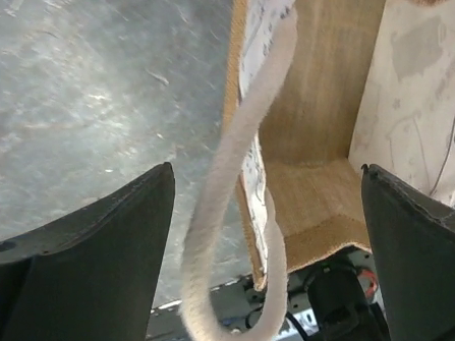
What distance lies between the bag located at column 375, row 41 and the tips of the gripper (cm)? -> ~24 centimetres
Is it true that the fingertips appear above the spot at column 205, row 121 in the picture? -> no
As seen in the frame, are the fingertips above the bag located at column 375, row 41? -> no
